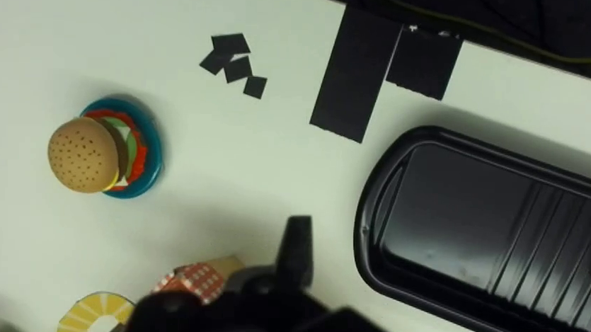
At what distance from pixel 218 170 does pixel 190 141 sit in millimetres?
39

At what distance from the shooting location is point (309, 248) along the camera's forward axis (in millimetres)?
144

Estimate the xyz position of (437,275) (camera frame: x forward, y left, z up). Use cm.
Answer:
(44.3, -12.4, -9.5)

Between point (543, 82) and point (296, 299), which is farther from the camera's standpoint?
point (543, 82)

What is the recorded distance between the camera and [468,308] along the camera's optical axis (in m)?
0.43

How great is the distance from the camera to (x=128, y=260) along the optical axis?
564mm

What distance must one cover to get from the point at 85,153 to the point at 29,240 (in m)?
0.19

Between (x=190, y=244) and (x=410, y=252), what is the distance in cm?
22.1

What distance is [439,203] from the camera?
42.9 cm

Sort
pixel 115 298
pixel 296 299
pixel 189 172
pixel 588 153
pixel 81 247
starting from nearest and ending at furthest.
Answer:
1. pixel 296 299
2. pixel 588 153
3. pixel 115 298
4. pixel 189 172
5. pixel 81 247

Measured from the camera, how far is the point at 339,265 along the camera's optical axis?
479 mm

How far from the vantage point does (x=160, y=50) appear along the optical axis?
498 millimetres

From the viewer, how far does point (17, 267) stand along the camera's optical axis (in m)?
0.62

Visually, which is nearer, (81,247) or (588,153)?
(588,153)

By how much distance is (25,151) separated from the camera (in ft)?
1.89

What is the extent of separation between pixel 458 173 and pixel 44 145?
42.1cm

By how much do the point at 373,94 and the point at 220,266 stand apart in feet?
0.66

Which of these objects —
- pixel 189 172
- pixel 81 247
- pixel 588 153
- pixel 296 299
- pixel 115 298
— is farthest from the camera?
pixel 81 247

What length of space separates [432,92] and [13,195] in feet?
1.51

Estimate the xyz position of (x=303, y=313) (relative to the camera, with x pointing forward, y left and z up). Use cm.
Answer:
(10.2, -0.2, -2.9)

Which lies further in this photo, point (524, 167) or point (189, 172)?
point (189, 172)

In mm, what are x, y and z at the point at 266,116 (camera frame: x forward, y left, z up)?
(477, 25, 45)

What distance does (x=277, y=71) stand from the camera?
1.522 feet
